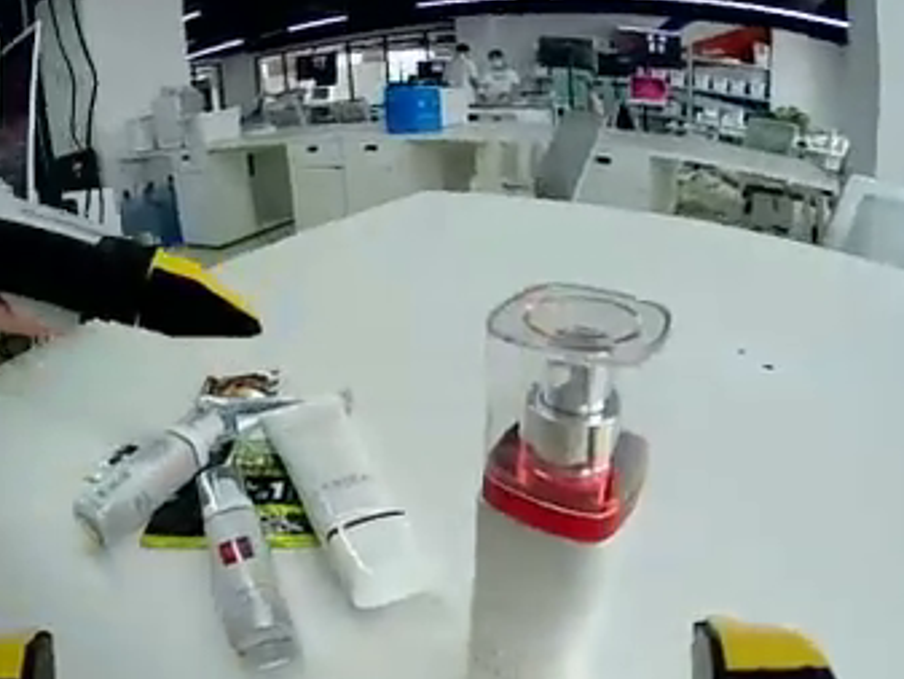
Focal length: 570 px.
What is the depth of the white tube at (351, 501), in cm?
28.5
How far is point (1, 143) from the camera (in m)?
0.555
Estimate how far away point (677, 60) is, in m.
3.668
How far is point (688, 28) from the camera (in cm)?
454.5
